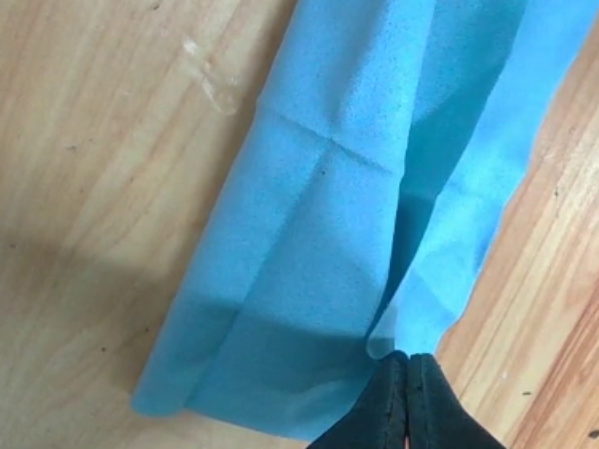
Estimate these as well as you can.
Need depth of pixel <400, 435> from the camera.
Approximately 9 centimetres

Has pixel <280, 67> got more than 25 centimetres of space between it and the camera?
No

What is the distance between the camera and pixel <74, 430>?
Approximately 13 centimetres

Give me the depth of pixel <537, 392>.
Approximately 19 centimetres

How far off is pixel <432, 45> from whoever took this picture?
Approximately 13 centimetres

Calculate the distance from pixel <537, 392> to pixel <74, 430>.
Approximately 12 centimetres

